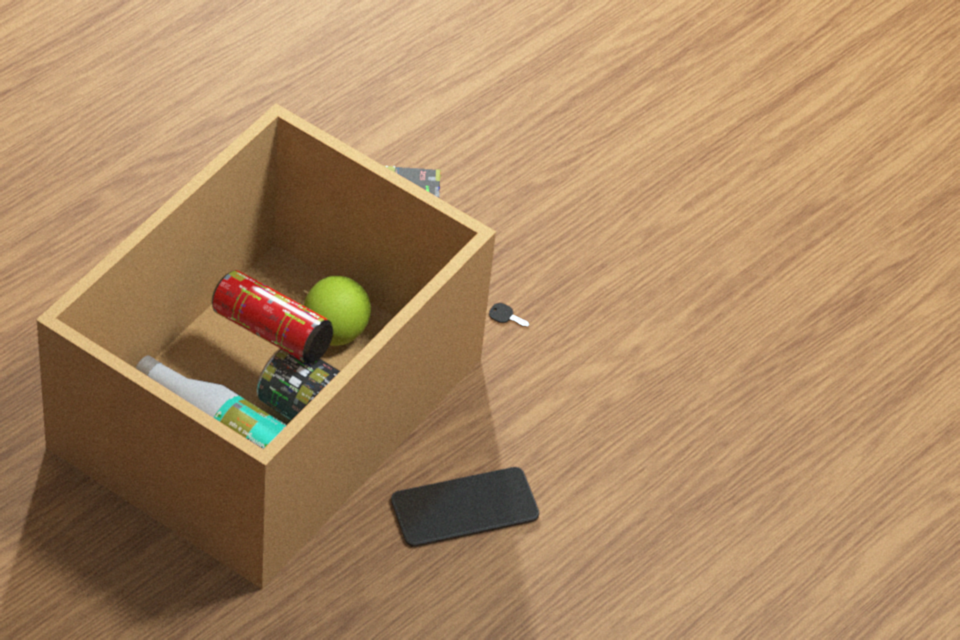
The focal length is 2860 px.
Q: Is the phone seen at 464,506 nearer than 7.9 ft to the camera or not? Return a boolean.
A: false
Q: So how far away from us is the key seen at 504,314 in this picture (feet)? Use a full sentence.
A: The camera is separated from the key seen at 504,314 by 10.8 ft.
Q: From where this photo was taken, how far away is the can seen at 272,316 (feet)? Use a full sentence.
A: The camera's distance to the can seen at 272,316 comes out to 10.2 ft.
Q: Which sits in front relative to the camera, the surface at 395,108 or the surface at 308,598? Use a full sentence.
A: In the depth comparison of the surface at 395,108 and the surface at 308,598, the closer one is the surface at 308,598.
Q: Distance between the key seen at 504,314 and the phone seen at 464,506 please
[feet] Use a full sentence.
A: distance from the key seen at 504,314 to the phone seen at 464,506 is roughly 0.9 ft
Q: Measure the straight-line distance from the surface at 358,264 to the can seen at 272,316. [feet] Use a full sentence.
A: The distance of the surface at 358,264 from the can seen at 272,316 is about 0.6 ft.
